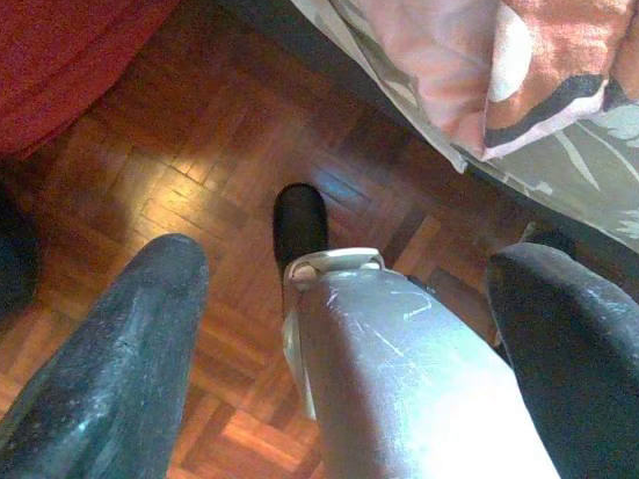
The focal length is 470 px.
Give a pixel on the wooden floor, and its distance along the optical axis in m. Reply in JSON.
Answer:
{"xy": [219, 133], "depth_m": 0.610}

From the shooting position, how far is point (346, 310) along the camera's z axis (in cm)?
18.2

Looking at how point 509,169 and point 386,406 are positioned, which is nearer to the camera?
point 386,406

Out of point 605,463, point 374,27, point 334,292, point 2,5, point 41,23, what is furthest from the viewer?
point 41,23

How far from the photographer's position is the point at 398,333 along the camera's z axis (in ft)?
0.520

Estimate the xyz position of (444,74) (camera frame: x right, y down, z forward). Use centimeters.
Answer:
(6.2, -8.2, 23.1)

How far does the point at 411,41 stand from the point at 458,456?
19.1cm

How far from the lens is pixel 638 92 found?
185 mm

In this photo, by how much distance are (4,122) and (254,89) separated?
0.935ft

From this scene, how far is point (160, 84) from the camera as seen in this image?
0.594 meters

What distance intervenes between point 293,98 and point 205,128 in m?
0.123

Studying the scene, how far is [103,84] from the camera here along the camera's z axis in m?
0.560

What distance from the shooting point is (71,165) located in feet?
1.979

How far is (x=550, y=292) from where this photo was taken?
0.267 feet

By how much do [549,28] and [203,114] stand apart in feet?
1.638

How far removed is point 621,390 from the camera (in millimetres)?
64

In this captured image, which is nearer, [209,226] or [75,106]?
[75,106]

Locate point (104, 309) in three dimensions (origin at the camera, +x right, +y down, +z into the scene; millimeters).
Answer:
(-31, 10, 67)
